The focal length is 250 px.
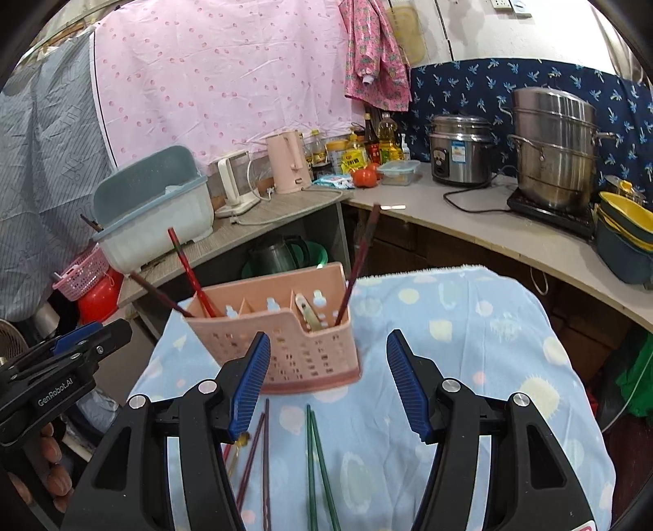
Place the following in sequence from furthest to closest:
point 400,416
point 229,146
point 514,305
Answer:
point 229,146 > point 514,305 > point 400,416

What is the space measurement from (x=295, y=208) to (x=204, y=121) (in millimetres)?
519

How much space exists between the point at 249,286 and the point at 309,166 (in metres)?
0.899

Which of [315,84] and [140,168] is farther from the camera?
[315,84]

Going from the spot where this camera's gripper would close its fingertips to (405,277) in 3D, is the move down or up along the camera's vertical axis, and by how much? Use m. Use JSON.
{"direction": "up", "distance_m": 0.033}

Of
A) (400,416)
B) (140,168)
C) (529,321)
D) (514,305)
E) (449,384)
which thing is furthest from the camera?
(140,168)

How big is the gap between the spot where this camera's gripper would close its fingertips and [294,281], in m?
0.167

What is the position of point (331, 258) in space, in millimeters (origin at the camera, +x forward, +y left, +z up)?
(1035, -12, 66)

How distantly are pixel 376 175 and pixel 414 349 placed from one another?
0.750 m

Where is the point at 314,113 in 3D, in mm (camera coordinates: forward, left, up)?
(1015, 68, 755)

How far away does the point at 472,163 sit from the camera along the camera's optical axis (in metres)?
0.701

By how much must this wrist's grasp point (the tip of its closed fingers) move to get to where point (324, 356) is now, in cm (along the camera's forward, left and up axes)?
(15.1, 0.6, -5.6)

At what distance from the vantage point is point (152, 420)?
0.184ft

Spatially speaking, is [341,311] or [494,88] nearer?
[341,311]

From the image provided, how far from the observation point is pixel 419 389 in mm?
74

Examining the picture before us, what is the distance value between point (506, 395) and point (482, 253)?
0.420m

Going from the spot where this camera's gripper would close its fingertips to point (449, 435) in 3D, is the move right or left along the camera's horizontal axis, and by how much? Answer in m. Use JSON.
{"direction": "right", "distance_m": 0.032}

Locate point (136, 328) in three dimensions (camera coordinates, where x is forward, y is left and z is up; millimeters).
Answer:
(595, 583, -162)

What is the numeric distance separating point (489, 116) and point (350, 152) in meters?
0.632

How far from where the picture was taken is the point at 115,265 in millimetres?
557

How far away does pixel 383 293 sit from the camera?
422 mm

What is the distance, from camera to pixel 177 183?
2.422 feet

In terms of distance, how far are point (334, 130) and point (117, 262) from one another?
1097 mm

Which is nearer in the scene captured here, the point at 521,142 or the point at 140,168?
the point at 521,142

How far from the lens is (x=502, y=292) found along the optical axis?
13.58 inches

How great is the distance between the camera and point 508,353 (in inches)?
10.41

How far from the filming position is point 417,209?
2.182 ft
